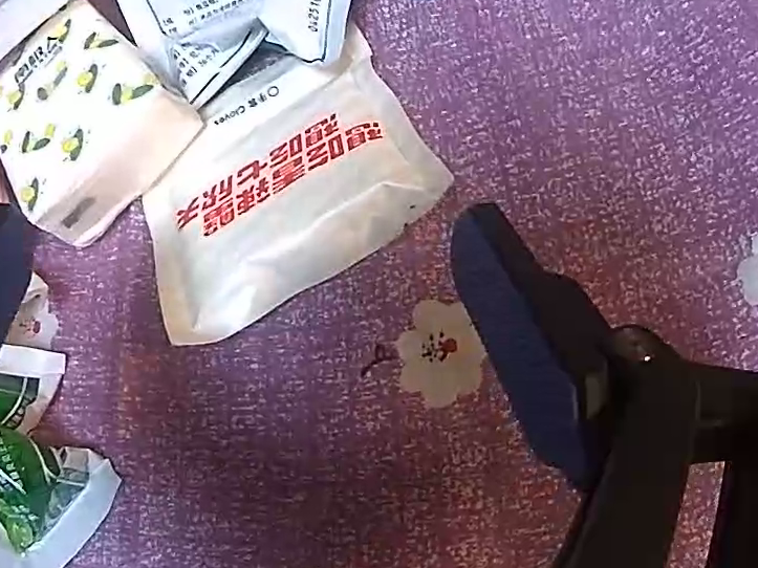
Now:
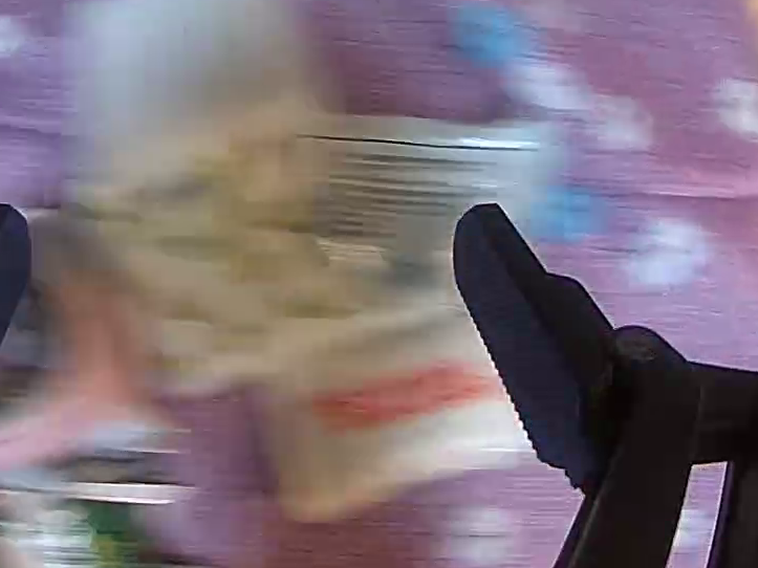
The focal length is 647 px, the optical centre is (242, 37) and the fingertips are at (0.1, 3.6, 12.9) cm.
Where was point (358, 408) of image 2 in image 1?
[225, 201]
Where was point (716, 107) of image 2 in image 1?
out of view
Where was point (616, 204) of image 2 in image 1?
out of view
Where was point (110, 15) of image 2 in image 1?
out of view
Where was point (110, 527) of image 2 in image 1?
out of view
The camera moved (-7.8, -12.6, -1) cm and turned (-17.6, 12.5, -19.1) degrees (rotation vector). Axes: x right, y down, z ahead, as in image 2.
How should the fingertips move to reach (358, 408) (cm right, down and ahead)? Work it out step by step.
In image 1: (225, 201)
Lens distortion: too large to triangulate
Depth by eye: about 16.6 cm
Right of the camera: about 3.4 cm
Down from the camera: about 11.0 cm
Offset = (right, down, depth) - fingertips = (3.4, 11.0, 16.6) - (0.1, 3.6, 12.9) = (3.3, 7.4, 3.7) cm
Between the fingers? no
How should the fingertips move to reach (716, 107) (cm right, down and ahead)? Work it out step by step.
In image 1: out of view, so can't triangulate
Depth by eye: about 19.9 cm
Right of the camera: about 18.3 cm
Down from the camera: about 2.7 cm
Offset = (right, down, depth) - fingertips = (18.3, 2.7, 19.9) - (0.1, 3.6, 12.9) = (18.2, -0.9, 7.0) cm
Between the fingers? no
